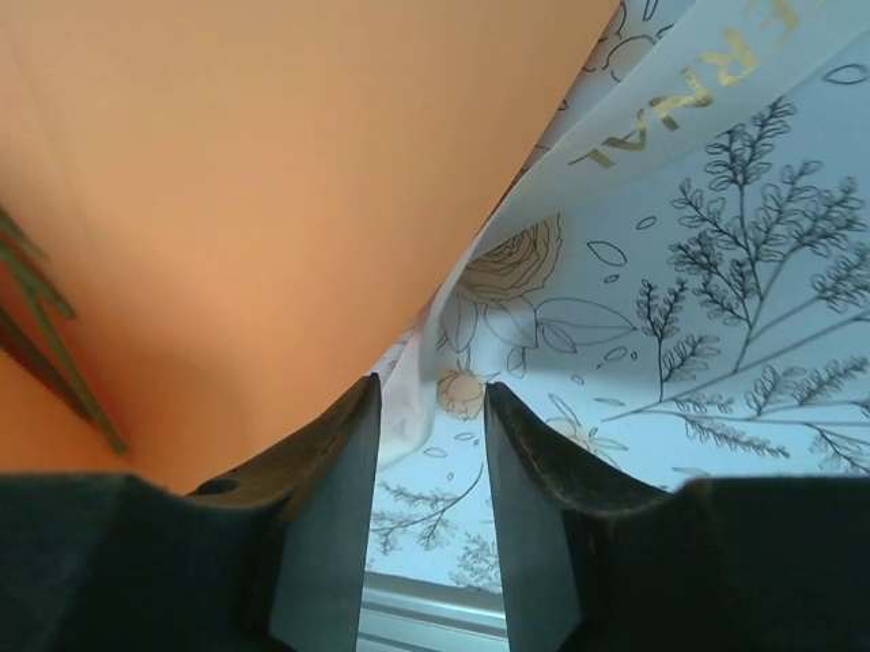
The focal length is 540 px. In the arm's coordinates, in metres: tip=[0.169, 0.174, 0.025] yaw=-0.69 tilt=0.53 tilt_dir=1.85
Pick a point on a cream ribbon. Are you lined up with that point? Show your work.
Cream ribbon: pixel (732, 55)
Going straight down, the gripper lands at: (459, 355)
Error right in the image ≈ 0.053 m
Error up in the image ≈ 0.087 m
Image right, in the arm's axes = (cos(yaw), sin(yaw)) = (cos(-0.69), sin(-0.69)) = (0.771, -0.637)
Image up, in the arm's axes = (-sin(yaw), cos(yaw)) = (0.637, 0.771)
Move = error right × image right + error up × image up = 0.053 × (0.771, -0.637) + 0.087 × (0.637, 0.771) = (0.096, 0.033) m
Target = tip + move = (0.169, 0.174) + (0.096, 0.033) = (0.265, 0.207) m
Distance to move = √(0.096² + 0.033²) = 0.102 m
Lined up (within 0.02 m)? 0.102 ≥ 0.02, so no
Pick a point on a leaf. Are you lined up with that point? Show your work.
Leaf: pixel (511, 319)
Going straight down, the gripper lands at: (459, 355)
Error right in the image ≈ 0.015 m
Error up in the image ≈ 0.018 m
Image right, in the arm's axes = (cos(yaw), sin(yaw)) = (cos(-0.69), sin(-0.69)) = (0.771, -0.637)
Image up, in the arm's axes = (-sin(yaw), cos(yaw)) = (0.637, 0.771)
Move = error right × image right + error up × image up = 0.015 × (0.771, -0.637) + 0.018 × (0.637, 0.771) = (0.023, 0.004) m
Target = tip + move = (0.169, 0.174) + (0.023, 0.004) = (0.192, 0.178) m
Distance to move = √(0.023² + 0.004²) = 0.023 m
Lined up (within 0.02 m)? 0.023 ≥ 0.02, so no
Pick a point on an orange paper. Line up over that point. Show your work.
Orange paper: pixel (249, 182)
Going straight down, the gripper lands at: (459, 355)
Error right in the image ≈ -0.072 m
Error up in the image ≈ 0.045 m
Image right, in the arm's axes = (cos(yaw), sin(yaw)) = (cos(-0.69), sin(-0.69)) = (0.771, -0.637)
Image up, in the arm's axes = (-sin(yaw), cos(yaw)) = (0.637, 0.771)
Move = error right × image right + error up × image up = -0.072 × (0.771, -0.637) + 0.045 × (0.637, 0.771) = (-0.027, 0.081) m
Target = tip + move = (0.169, 0.174) + (-0.027, 0.081) = (0.142, 0.255) m
Distance to move = √((-0.027)² + 0.081²) = 0.085 m
Lined up already (within 0.02 m)? 0.085 ≥ 0.02, so no
